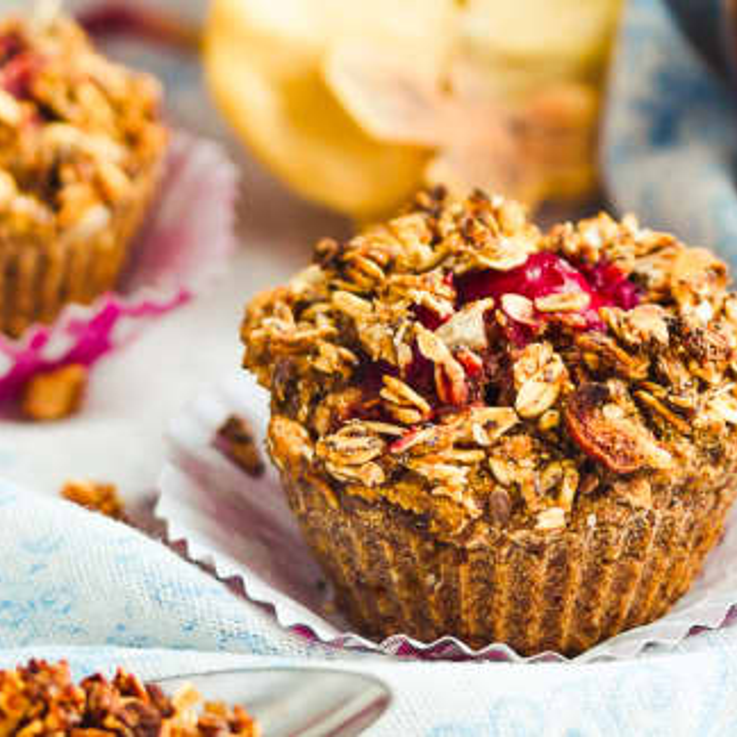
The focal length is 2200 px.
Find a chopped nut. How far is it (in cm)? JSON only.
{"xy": [613, 431], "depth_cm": 26.8}
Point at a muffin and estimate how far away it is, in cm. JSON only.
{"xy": [510, 419], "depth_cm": 26.8}
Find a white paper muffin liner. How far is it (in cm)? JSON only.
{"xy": [294, 588], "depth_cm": 29.9}
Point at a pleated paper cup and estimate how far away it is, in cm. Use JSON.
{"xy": [506, 578], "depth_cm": 27.4}
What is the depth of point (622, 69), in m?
0.384
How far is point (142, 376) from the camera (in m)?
0.362
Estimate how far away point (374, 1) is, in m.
0.387
